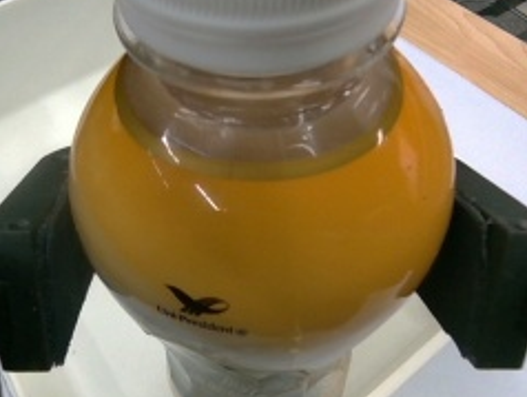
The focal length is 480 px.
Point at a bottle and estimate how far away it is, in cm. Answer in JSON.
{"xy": [262, 156], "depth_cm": 6.1}
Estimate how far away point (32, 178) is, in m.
0.09
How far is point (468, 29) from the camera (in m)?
0.42
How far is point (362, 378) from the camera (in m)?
0.23
